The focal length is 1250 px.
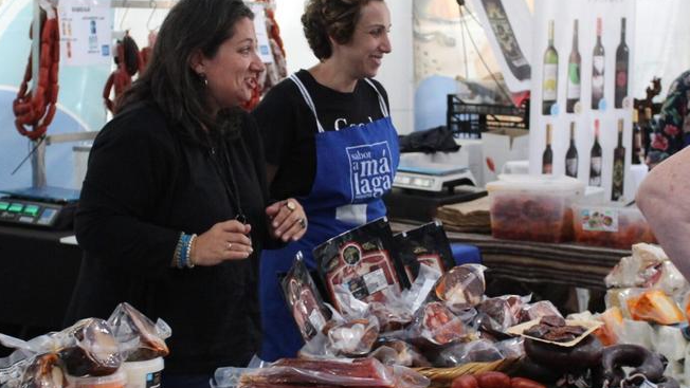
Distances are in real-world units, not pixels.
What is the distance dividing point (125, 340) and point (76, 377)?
7.9 inches

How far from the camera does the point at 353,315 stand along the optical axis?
121 inches

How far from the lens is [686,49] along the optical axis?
1106 centimetres

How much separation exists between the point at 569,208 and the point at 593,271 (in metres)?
0.34

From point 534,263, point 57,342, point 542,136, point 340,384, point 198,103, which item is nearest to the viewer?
point 57,342

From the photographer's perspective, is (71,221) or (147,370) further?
(71,221)

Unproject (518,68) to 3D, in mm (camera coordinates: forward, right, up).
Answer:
(7275, 1007, 733)

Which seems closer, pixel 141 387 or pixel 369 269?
pixel 141 387

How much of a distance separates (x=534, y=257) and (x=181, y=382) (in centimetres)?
246

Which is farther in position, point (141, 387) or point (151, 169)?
point (151, 169)

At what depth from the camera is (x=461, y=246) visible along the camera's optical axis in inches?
198

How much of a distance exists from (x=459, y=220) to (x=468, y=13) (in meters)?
3.86

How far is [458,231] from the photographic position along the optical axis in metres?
5.55

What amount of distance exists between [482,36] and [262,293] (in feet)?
18.8

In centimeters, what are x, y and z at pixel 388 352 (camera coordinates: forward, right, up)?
(286, 10, -36)

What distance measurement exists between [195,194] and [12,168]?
3.40 m

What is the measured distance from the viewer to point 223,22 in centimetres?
313

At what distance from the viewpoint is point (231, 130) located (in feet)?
10.6

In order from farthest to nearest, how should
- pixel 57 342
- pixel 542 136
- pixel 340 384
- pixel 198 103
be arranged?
pixel 542 136, pixel 198 103, pixel 340 384, pixel 57 342

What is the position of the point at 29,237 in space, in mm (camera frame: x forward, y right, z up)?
(5446, -1378, -189)

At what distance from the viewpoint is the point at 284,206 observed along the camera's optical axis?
10.8 feet

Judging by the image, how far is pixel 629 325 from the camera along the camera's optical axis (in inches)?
148

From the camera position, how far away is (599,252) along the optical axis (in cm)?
502
